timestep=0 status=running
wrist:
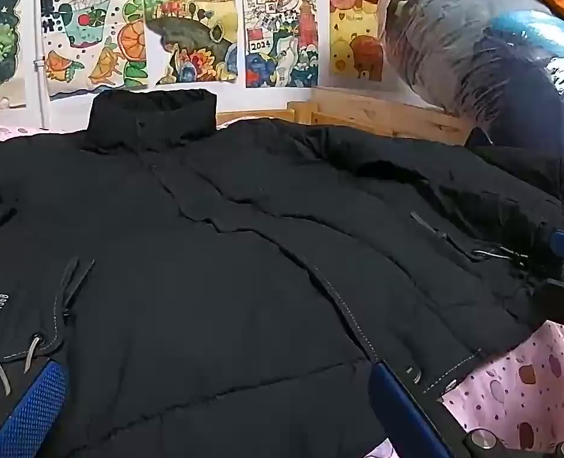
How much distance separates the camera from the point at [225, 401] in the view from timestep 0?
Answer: roughly 12.9 centimeters
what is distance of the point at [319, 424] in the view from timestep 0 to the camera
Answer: roughly 13.0 centimeters
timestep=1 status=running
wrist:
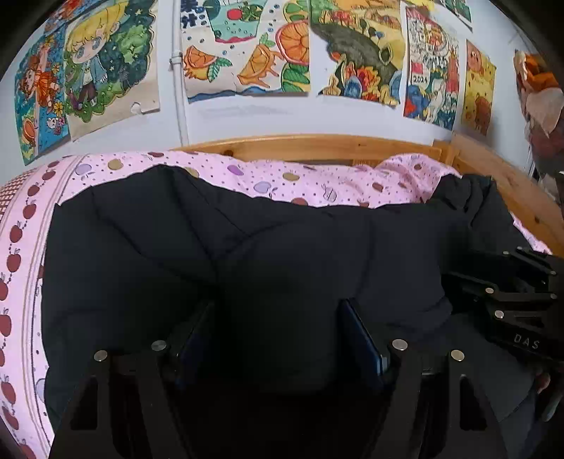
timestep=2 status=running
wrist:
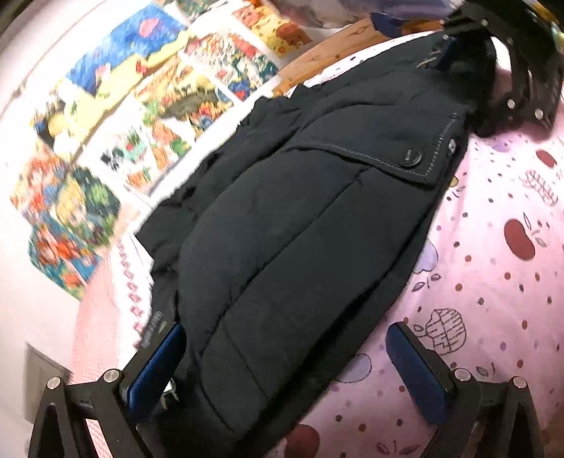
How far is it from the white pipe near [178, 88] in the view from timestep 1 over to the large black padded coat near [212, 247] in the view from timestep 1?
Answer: roughly 40.7 centimeters
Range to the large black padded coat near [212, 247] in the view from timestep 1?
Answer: roughly 11.4 centimeters
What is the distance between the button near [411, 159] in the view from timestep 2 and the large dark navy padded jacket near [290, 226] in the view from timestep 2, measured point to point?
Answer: roughly 7.1 centimeters
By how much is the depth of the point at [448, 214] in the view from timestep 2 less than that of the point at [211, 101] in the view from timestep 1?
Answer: 25.7 centimeters
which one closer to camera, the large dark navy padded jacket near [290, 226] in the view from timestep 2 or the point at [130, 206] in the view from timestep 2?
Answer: the large dark navy padded jacket near [290, 226] in the view from timestep 2
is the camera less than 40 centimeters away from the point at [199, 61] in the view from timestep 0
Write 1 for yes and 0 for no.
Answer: 0
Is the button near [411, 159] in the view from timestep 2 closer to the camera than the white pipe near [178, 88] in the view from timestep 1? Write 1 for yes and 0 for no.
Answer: 1
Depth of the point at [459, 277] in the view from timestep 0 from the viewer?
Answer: roughly 23.0 centimeters
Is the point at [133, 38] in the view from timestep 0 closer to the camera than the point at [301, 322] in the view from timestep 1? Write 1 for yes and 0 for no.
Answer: 0
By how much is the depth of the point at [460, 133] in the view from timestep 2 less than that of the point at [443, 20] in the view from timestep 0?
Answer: 43.3 centimeters
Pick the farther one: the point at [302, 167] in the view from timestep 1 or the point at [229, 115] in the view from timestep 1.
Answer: the point at [229, 115] in the view from timestep 1
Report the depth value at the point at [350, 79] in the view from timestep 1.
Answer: roughly 36.8 centimeters
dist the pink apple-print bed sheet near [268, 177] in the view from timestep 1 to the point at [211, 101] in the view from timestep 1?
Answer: roughly 27.9 centimeters
